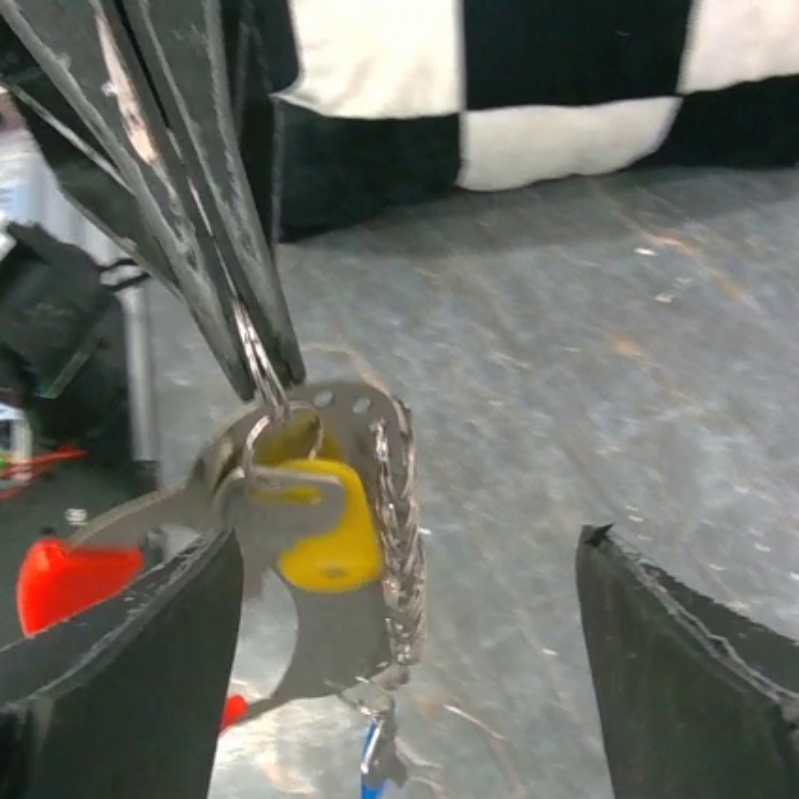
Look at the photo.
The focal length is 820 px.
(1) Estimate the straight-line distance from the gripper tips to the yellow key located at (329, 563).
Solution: Approximately 2.1 cm
